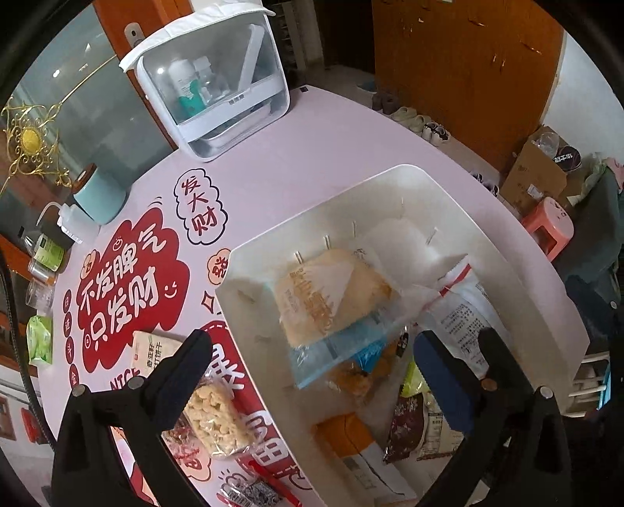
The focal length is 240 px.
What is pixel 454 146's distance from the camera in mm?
1336

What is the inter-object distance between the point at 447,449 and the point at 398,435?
0.05 m

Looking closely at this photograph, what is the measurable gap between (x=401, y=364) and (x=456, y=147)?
1.75 meters

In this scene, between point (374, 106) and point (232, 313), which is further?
point (374, 106)

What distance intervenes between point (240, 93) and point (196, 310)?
0.38 metres

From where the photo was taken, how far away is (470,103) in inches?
41.41

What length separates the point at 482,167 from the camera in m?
1.23

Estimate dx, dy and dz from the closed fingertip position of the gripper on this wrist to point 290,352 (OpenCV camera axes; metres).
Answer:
(-0.016, 0.038, 0.059)

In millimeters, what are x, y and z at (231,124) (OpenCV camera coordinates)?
(-153, -272, 394)

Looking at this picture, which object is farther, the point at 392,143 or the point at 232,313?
the point at 392,143

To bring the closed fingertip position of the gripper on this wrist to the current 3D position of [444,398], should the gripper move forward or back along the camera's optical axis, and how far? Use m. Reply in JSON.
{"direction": "back", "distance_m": 0.059}

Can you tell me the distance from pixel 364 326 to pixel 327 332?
30mm

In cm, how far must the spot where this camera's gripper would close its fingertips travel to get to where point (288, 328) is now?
7.0

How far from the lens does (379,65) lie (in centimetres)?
141.8

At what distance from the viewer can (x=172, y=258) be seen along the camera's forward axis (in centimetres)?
34.1

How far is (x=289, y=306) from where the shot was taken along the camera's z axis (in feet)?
0.69

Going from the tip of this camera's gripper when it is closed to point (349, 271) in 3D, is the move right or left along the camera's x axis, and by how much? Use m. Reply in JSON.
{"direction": "right", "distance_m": 0.034}

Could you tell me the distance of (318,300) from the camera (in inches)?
7.87

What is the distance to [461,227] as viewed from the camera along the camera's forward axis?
0.690ft

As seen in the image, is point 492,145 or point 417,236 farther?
point 492,145

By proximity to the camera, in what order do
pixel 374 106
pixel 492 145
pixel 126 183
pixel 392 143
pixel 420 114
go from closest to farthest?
pixel 392 143 < pixel 126 183 < pixel 492 145 < pixel 420 114 < pixel 374 106

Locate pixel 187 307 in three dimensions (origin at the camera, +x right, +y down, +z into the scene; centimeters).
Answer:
(-17.0, 5.9, 30.0)

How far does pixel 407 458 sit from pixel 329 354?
0.455 ft

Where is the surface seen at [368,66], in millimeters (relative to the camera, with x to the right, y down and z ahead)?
(657, -2242, 1969)

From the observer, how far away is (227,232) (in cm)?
34.4

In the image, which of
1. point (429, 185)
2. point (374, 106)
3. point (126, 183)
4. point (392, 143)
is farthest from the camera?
point (374, 106)

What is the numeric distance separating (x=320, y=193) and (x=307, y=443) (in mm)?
318
